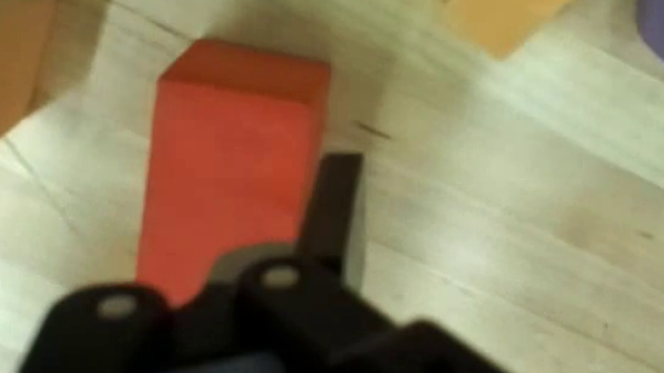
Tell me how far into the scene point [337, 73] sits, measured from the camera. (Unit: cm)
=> 23.6cm.
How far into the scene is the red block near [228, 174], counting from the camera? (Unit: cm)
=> 21.0cm.
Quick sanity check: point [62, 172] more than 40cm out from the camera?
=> No.
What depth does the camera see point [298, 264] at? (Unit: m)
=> 0.121m.
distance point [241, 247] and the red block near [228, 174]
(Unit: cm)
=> 1.7cm.
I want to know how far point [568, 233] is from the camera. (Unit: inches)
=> 9.7in.
